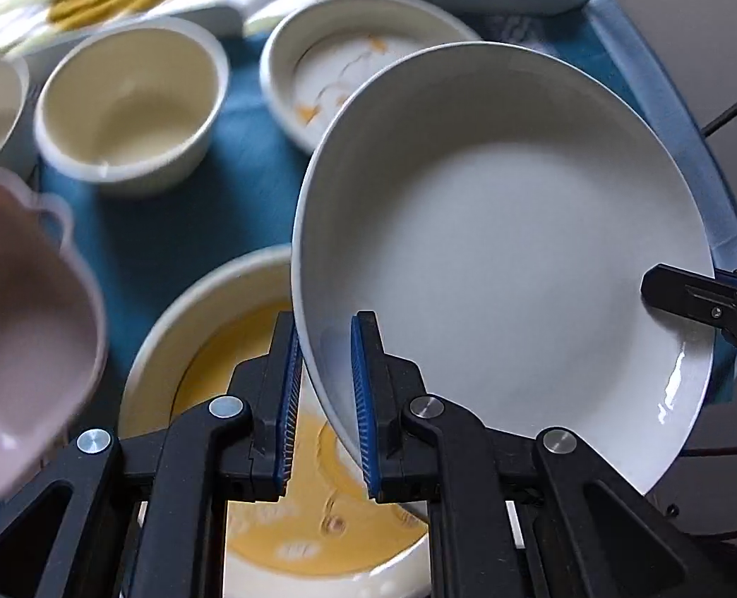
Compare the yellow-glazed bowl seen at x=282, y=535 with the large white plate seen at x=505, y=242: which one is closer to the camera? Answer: large white plate
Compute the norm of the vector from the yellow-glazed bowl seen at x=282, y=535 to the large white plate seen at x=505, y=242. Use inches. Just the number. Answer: 7
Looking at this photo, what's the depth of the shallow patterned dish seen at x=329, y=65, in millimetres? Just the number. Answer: 281
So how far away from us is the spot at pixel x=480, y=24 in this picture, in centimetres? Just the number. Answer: 33
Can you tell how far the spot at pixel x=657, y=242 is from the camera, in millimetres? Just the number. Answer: 165
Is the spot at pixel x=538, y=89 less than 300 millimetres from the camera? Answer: yep
